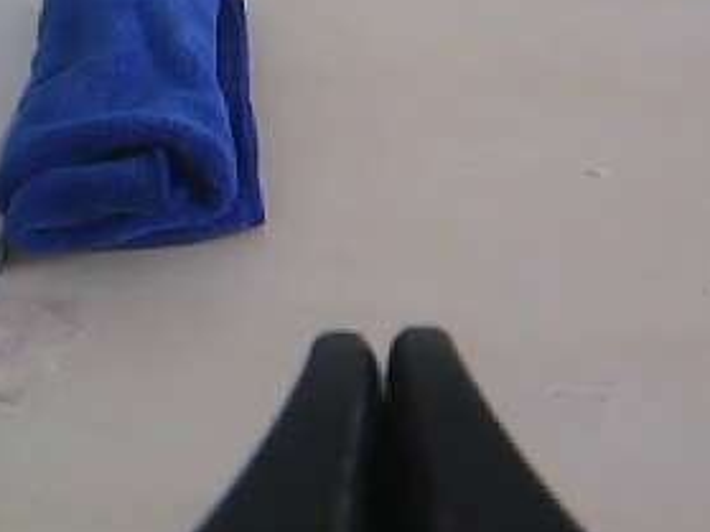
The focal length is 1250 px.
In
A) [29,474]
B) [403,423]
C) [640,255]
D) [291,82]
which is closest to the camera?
[403,423]

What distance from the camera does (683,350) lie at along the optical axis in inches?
14.19

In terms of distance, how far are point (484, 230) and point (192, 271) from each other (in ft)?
0.30

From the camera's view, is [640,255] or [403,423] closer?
[403,423]

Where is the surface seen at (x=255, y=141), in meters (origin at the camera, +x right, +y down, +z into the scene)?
(-0.033, -0.042, 0.421)

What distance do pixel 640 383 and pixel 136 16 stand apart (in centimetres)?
19.5

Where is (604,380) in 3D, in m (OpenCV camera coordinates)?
(0.069, 0.031, 0.352)

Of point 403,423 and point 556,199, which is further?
point 556,199

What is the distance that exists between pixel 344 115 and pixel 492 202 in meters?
0.07

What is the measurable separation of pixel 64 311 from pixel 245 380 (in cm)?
6.1

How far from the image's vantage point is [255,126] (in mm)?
428

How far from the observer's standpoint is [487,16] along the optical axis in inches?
19.41

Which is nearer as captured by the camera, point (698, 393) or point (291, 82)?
point (698, 393)

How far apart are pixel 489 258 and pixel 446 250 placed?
0.045 ft

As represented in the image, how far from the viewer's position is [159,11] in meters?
0.41

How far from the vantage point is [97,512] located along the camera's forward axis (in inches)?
12.67

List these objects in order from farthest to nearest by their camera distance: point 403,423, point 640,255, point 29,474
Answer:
point 640,255 → point 29,474 → point 403,423

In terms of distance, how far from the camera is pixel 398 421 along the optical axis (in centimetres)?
10.1

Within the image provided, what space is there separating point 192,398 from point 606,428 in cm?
11.1

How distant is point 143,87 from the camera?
0.38 meters

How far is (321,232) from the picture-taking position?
399 millimetres

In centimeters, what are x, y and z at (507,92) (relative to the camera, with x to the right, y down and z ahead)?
(5.6, -6.3, 45.2)

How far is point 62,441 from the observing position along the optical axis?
0.34m
